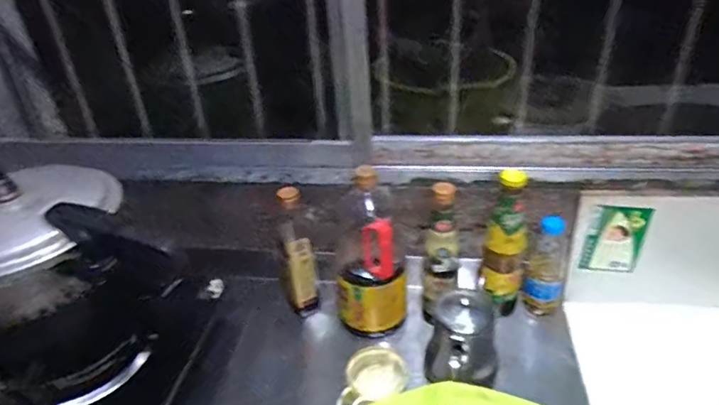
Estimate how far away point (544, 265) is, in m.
0.846
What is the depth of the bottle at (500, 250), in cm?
85.8
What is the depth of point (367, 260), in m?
0.792
